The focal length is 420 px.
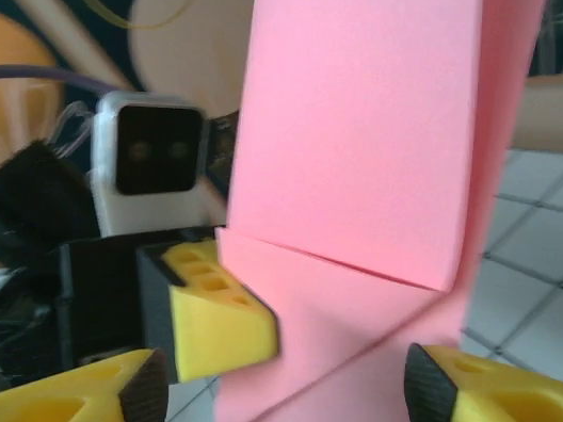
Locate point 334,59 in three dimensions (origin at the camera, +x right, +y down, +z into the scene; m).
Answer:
(0.014, -0.039, 0.109)

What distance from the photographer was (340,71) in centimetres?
10.8

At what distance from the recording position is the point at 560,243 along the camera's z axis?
0.485 m

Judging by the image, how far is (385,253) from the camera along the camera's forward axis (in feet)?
0.340

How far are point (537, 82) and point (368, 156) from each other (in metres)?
0.593

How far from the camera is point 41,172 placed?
0.230 m

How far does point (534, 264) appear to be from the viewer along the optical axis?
1.582 feet

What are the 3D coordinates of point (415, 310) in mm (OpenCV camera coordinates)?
(31, 23, 99)

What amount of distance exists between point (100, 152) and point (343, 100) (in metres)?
0.117

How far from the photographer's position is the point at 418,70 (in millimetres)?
93

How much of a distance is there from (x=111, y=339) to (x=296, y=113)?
0.133 metres

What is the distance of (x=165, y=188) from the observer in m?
0.196

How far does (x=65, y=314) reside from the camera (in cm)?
17.3

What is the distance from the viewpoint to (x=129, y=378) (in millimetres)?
75

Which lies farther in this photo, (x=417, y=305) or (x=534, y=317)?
(x=534, y=317)

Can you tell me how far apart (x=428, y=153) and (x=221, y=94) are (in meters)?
0.700

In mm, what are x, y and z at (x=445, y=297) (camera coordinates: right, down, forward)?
(37, 20, 96)

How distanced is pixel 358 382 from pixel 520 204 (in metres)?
0.545

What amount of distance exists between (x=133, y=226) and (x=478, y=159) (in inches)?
5.95

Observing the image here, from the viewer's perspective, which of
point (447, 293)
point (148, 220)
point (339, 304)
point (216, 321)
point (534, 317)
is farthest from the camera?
point (534, 317)

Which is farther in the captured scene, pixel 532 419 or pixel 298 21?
pixel 298 21

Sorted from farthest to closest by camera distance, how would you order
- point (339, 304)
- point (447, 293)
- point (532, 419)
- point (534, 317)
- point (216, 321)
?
1. point (534, 317)
2. point (216, 321)
3. point (339, 304)
4. point (447, 293)
5. point (532, 419)

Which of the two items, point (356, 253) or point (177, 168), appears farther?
point (177, 168)
